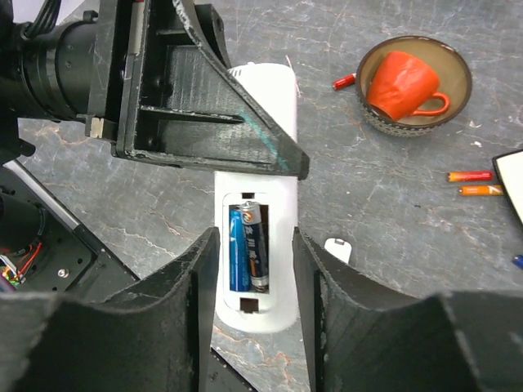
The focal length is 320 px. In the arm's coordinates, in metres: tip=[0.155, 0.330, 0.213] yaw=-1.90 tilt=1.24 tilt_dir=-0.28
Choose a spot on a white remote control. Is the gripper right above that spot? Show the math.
White remote control: at (278, 213)
Where the gripper would land: (258, 240)
Offset right in the image ~ 0.010 m
Offset up in the image ~ 0.013 m
Image right, in the arm's axes = (cos(yaw), sin(yaw)) = (cos(-1.90), sin(-1.90)) = (-0.323, -0.946)
Image up, in the arm's axes = (-sin(yaw), cos(yaw)) = (0.946, -0.323)
Move = offset right * image right + offset up * image up = 0.010 * (-0.323, -0.946) + 0.013 * (0.946, -0.323) = (0.009, -0.014) m
New position = tip + move = (0.155, 0.330) + (0.009, -0.014) = (0.164, 0.316) m
Length of the move = sqrt(0.009**2 + (-0.014)**2) = 0.017 m
Lined up (within 0.02 m)? 0.017 < 0.02, so yes
